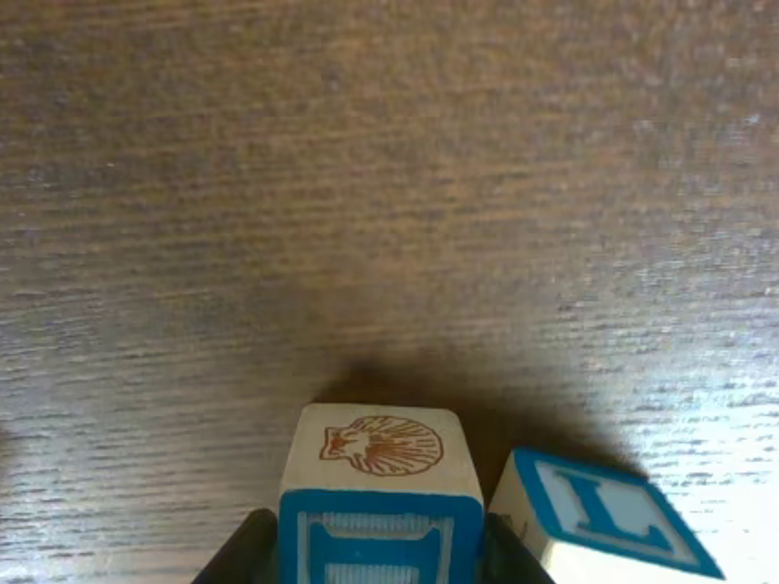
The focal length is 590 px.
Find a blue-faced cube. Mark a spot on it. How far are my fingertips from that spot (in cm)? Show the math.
Where the fingertips would meet: at (373, 543), depth ≈ 9.5 cm
Blue-faced cube: at (382, 510), depth ≈ 8.4 cm
Ahead = object depth − fingertip depth = 8.4 − 9.5 = -1.1 cm
Right of the fingertips ≈ 0.1 cm
Down from the fingertips ≈ -0.9 cm
Straight-line distance = √(ahead² + right² + down²) = √((-1.1)² + 0.1² + (-0.9)²) = 1.4 cm
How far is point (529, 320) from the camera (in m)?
0.11
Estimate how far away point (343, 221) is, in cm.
10.3
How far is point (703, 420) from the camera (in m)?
0.11
